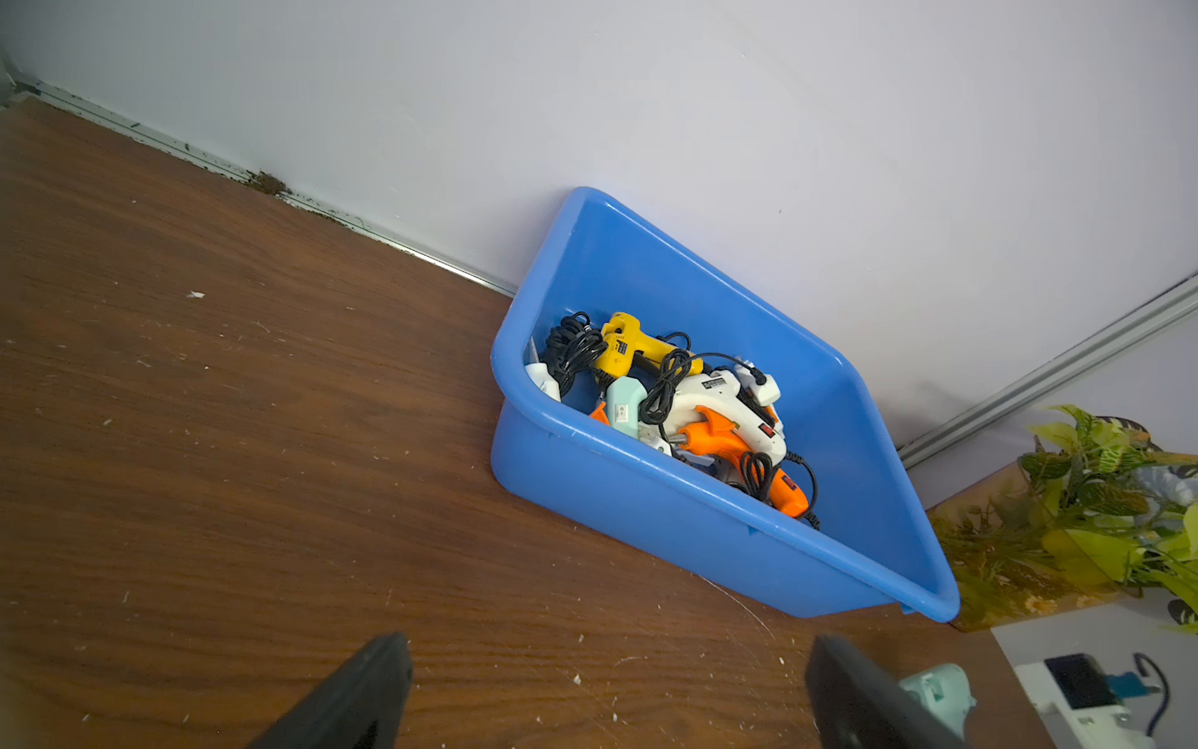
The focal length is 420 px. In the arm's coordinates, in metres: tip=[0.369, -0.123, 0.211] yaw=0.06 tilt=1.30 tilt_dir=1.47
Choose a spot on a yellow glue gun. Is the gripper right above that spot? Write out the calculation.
Yellow glue gun: pixel (626, 341)
Going straight down, the gripper lands: below the image
Error right in the image ≈ 0.096 m
Error up in the image ≈ 0.300 m
Image right, in the arm's axes = (cos(yaw), sin(yaw)) = (cos(0.06), sin(0.06)) = (0.998, 0.060)
Image up, in the arm's axes = (-sin(yaw), cos(yaw)) = (-0.060, 0.998)
Move = error right * image right + error up * image up = 0.096 * (0.998, 0.060) + 0.300 * (-0.060, 0.998) = (0.078, 0.305) m
Target = tip + move = (0.369, -0.123) + (0.078, 0.305) = (0.447, 0.182) m
Distance to move = sqrt(0.078^2 + 0.305^2) = 0.315 m
Lined up (within 0.02 m)? 0.315 >= 0.02, so no
